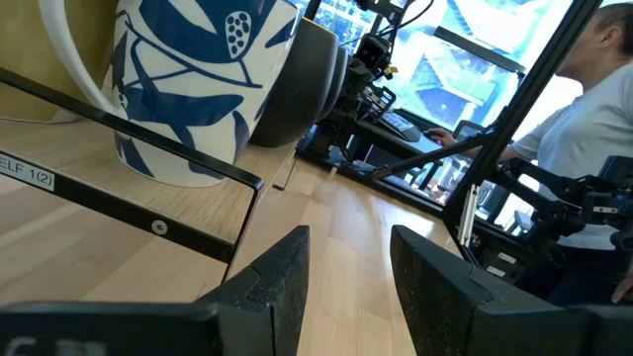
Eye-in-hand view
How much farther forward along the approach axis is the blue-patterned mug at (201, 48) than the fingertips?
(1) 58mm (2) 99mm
(1)
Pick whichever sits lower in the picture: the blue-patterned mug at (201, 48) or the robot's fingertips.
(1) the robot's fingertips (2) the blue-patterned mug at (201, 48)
(1)
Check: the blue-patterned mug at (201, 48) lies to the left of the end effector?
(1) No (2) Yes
(2)
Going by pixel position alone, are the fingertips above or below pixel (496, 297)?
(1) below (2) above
(2)
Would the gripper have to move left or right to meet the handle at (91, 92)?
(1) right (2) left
(2)
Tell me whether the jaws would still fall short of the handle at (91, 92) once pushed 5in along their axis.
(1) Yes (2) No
(2)
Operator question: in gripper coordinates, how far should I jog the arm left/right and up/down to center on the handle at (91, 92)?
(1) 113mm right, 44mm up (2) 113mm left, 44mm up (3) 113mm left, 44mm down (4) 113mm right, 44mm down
(2)
